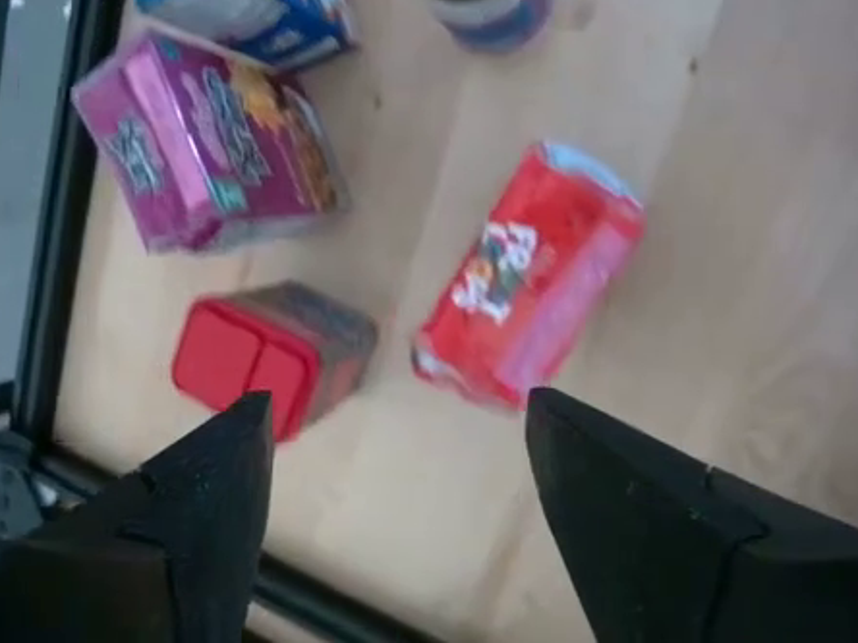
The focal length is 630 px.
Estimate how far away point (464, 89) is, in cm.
28.5
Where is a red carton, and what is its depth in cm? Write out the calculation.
Pixel: (528, 300)
Endpoints: (463, 394), (600, 165)
Size in the image = sqrt((600 - 463)**2 + (394 - 165)**2) = 267 px
Real size ~ 7.2 cm
Depth = focal length * real size / size in the image = 630 * 7.2 / 267 = 17.0 cm
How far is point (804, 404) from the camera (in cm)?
24.9
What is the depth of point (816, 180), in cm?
24.0
